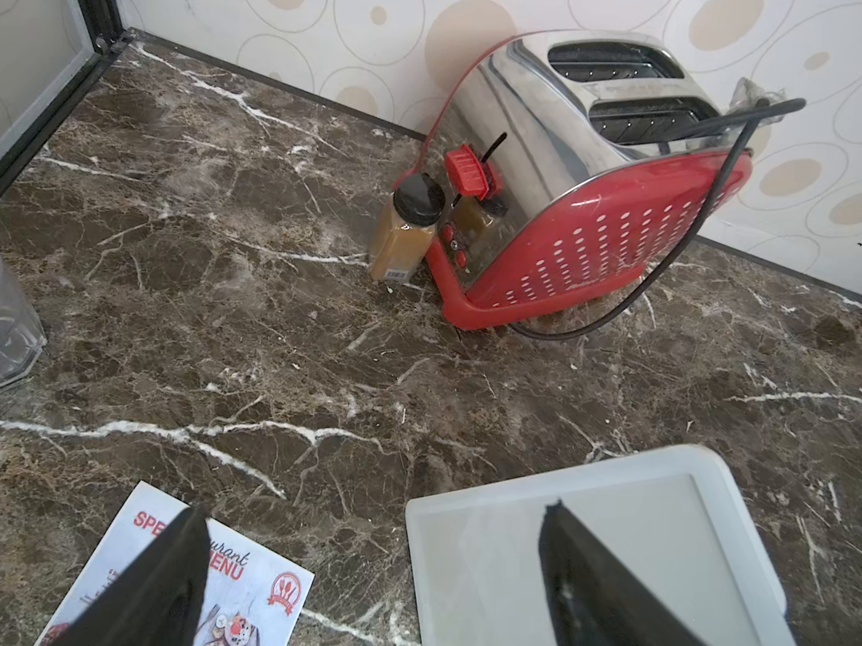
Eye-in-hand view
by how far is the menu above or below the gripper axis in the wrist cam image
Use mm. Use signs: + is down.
208
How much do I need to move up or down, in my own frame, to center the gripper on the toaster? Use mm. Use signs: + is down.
-28
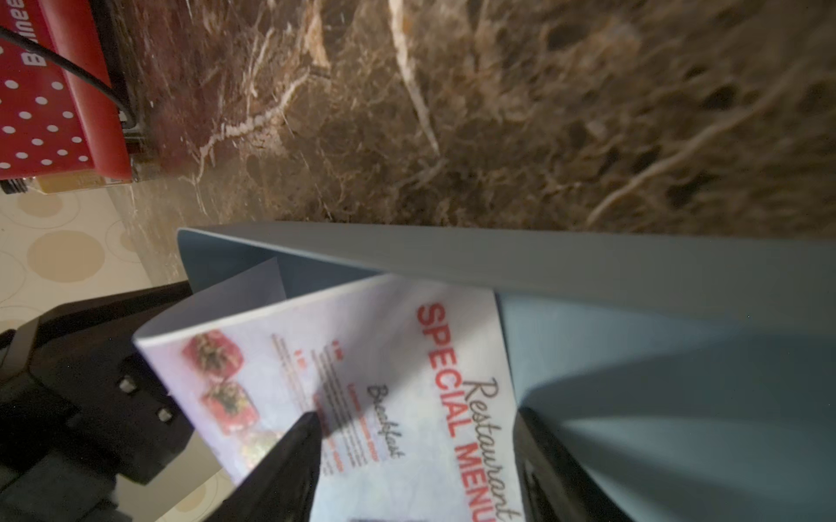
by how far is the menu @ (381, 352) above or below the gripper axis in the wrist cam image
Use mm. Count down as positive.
-25
